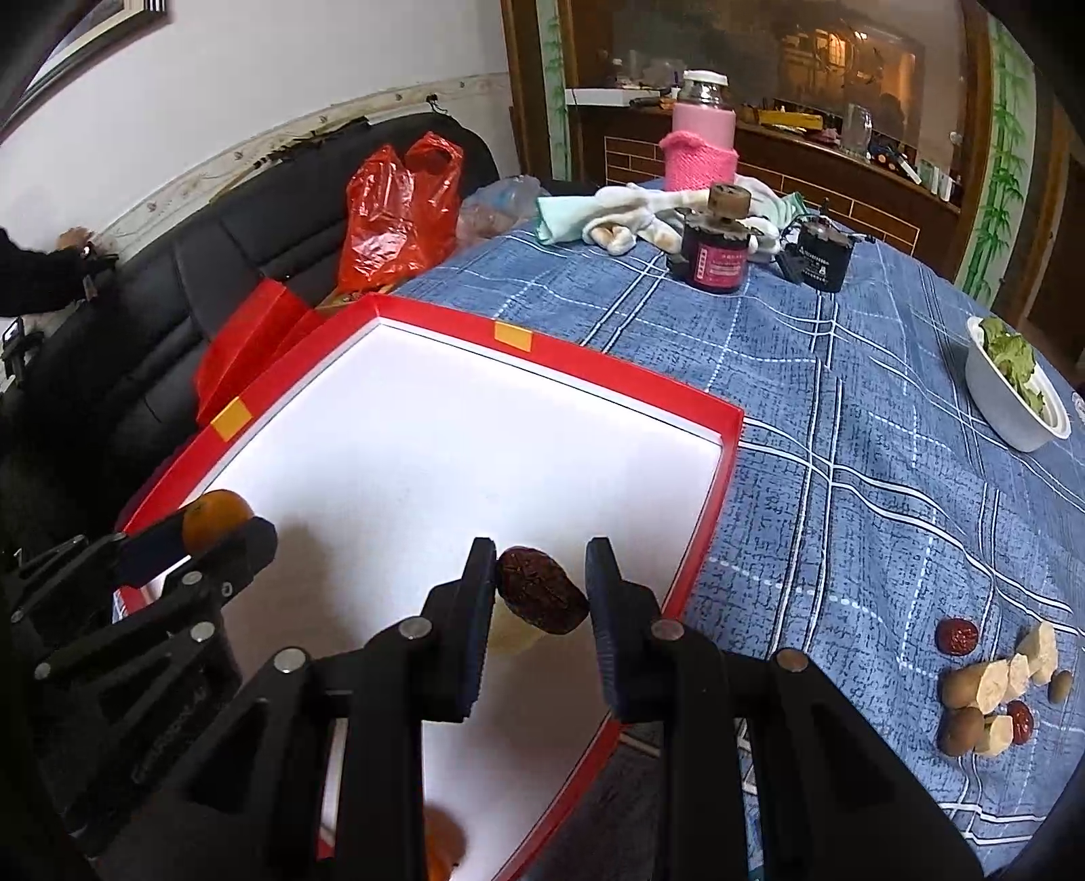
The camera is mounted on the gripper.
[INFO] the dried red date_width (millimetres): 19
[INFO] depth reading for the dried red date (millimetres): 108
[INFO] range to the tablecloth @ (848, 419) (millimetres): 201
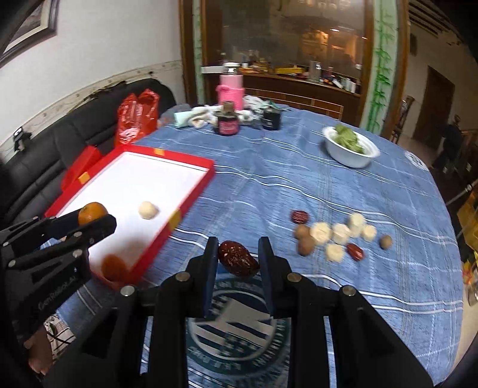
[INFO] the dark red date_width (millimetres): 19
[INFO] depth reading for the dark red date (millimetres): 113
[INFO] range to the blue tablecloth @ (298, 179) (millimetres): 321
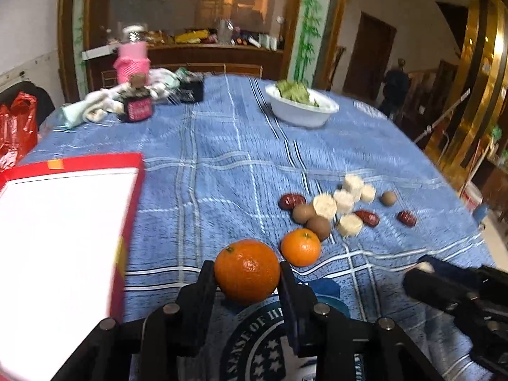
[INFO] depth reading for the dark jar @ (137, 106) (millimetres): 323
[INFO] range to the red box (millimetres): 220
